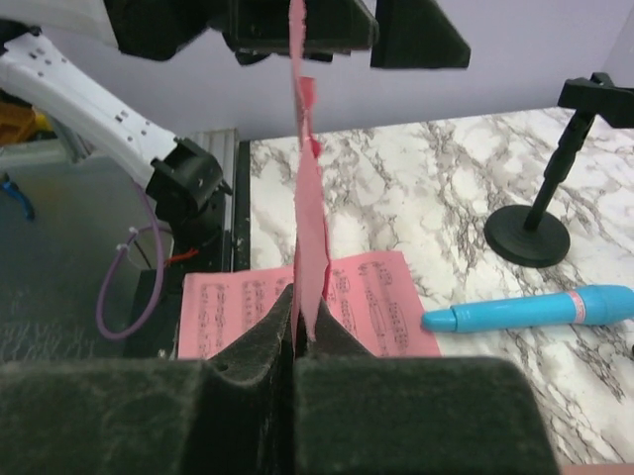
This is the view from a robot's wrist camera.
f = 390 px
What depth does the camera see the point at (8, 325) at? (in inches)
The distance from the camera to the point at (8, 325) is 19.3in.

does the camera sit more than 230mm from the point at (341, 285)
yes

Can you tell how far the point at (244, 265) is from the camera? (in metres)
Measured from the camera, the point at (244, 265) is 0.540m away.

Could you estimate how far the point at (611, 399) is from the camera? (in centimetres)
In this image, the depth of the point at (611, 399) is roughly 39.2cm.

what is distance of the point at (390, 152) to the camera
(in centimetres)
The camera sees the point at (390, 152) at a depth of 69.5cm.

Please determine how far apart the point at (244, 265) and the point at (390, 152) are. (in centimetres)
The straight-line distance between the point at (244, 265) and the point at (390, 152) is 33.8cm.

